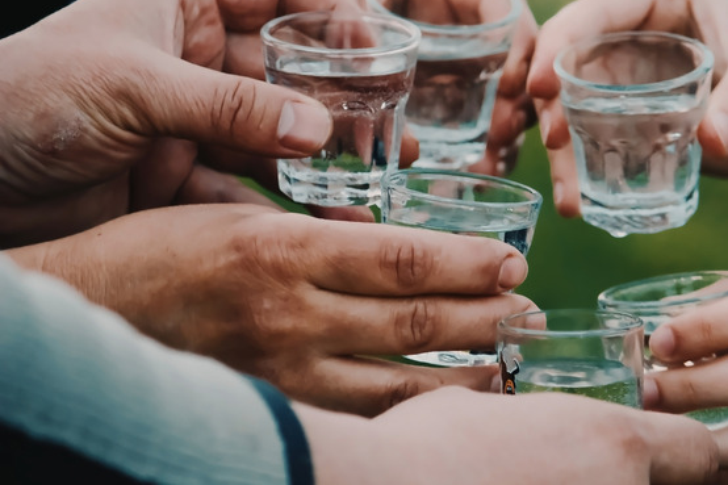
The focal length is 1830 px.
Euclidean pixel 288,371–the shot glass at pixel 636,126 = 130 millimetres
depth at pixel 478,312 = 527 millimetres
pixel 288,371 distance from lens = 536 millimetres
